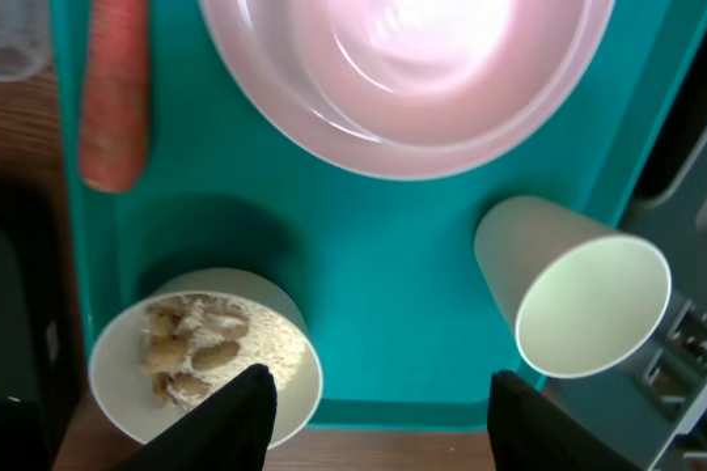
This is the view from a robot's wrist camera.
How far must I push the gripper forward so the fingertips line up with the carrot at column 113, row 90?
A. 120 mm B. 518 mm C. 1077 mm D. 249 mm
A. 120 mm
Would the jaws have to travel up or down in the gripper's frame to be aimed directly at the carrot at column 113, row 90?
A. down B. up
B. up
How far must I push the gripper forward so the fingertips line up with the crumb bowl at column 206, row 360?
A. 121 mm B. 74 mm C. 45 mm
A. 121 mm
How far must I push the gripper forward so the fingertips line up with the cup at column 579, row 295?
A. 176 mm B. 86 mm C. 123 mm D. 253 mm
C. 123 mm
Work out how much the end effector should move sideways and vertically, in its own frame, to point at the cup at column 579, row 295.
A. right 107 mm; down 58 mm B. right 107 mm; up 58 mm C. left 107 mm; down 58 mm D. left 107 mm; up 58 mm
A. right 107 mm; down 58 mm
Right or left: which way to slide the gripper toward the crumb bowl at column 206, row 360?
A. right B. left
B. left
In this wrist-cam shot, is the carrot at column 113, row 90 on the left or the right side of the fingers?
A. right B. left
B. left
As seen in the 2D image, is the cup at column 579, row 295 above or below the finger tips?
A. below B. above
B. above
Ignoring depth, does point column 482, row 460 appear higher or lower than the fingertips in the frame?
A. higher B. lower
B. lower
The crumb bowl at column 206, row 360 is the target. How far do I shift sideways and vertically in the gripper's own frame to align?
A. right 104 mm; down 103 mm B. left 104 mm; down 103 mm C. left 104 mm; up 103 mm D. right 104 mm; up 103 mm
B. left 104 mm; down 103 mm
